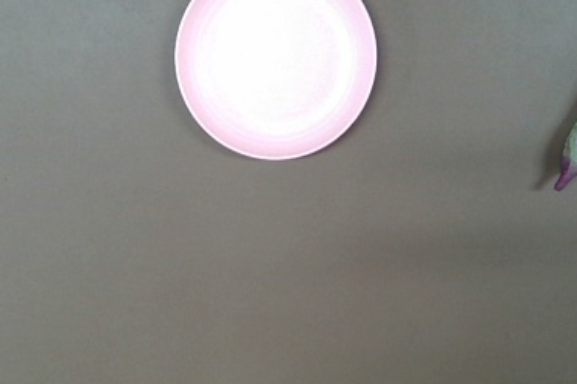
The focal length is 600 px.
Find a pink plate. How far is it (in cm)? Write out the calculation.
Location: (275, 57)
Endpoints: (175, 57), (375, 57)
Apparent size = 375 - 175 = 200 px
Real size ≈ 19.7 cm
Depth = focal length · real size / apparent size = 600 · 19.7 / 200 = 59.1 cm
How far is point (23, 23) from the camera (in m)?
0.615
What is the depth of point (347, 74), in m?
0.598
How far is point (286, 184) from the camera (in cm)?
63.8
